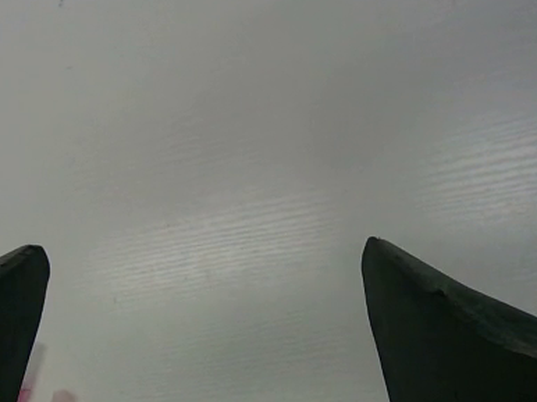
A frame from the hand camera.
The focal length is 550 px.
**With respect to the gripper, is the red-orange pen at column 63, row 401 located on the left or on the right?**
Confirmed: left.

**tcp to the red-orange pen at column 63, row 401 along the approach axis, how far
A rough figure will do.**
Close to 44 millimetres.

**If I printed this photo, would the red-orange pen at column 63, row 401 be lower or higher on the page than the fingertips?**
In the photo, the red-orange pen at column 63, row 401 appears lower than the fingertips.

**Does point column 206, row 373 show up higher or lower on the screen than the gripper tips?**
Point column 206, row 373 is lower in the image.

